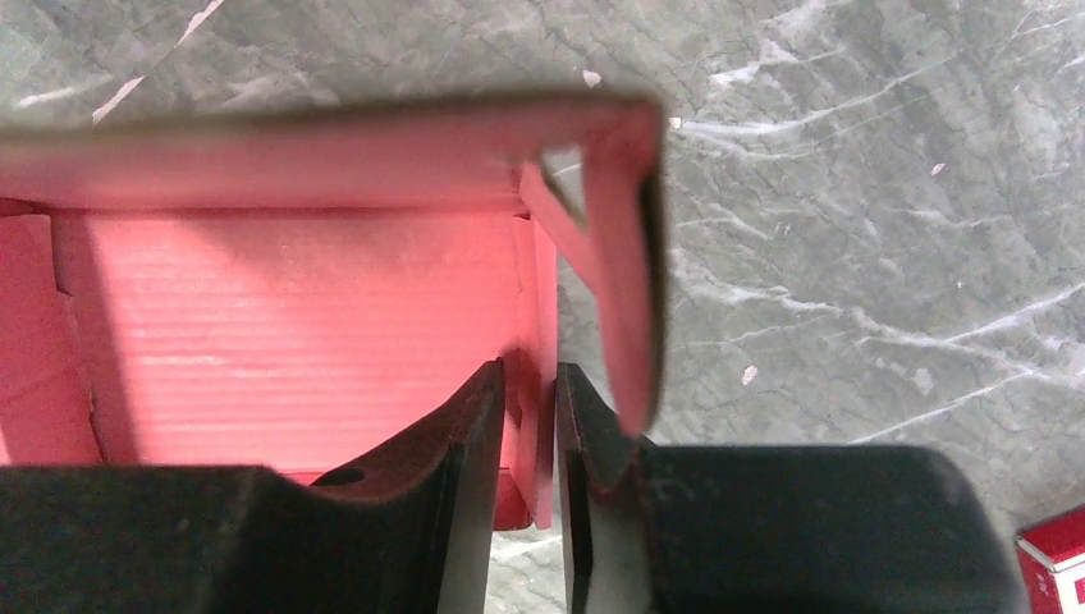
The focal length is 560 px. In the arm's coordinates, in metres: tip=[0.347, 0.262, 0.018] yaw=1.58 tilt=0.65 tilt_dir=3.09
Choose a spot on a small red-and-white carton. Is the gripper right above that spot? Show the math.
Small red-and-white carton: pixel (1052, 540)
Spot straight below the gripper: (531, 374)
Offset right in the picture: about 0.166 m
Offset up in the picture: about -0.063 m
Picture right, in the arm's axes = (cos(yaw), sin(yaw)) = (cos(1.58), sin(1.58)) = (-0.009, 1.000)
Picture up, in the arm's axes = (-sin(yaw), cos(yaw)) = (-1.000, -0.009)
Move = offset right * picture right + offset up * picture up = 0.166 * (-0.009, 1.000) + (-0.063) * (-1.000, -0.009) = (0.062, 0.167) m
Goal = tip + move = (0.347, 0.262) + (0.062, 0.167) = (0.409, 0.429) m
Length of the move = sqrt(0.062^2 + 0.167^2) = 0.178 m
Lined up (within 0.02 m)? 0.178 >= 0.02, so no
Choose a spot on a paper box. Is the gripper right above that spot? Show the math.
Paper box: pixel (273, 271)
Spot straight below the gripper: (531, 374)
Offset right in the picture: about -0.068 m
Offset up in the picture: about 0.028 m
Picture right, in the arm's axes = (cos(yaw), sin(yaw)) = (cos(1.58), sin(1.58)) = (-0.009, 1.000)
Picture up, in the arm's axes = (-sin(yaw), cos(yaw)) = (-1.000, -0.009)
Move = offset right * picture right + offset up * picture up = -0.068 * (-0.009, 1.000) + 0.028 * (-1.000, -0.009) = (-0.027, -0.068) m
Goal = tip + move = (0.347, 0.262) + (-0.027, -0.068) = (0.320, 0.194) m
Length of the move = sqrt((-0.027)^2 + (-0.068)^2) = 0.073 m
Lined up (within 0.02 m)? 0.073 >= 0.02, so no
